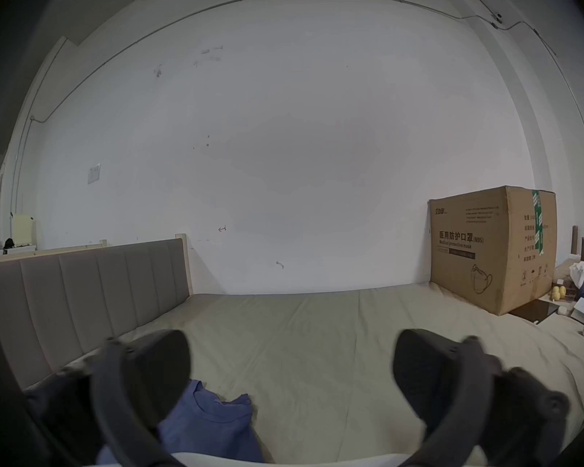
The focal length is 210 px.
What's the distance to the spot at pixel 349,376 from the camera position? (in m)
0.417 meters

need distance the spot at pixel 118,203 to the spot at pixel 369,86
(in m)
2.002 meters

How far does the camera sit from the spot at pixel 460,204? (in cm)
76.7 centimeters

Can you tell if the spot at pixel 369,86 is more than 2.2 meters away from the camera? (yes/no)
no

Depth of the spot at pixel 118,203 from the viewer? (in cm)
122.1 centimeters

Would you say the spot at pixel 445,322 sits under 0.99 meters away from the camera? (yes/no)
yes

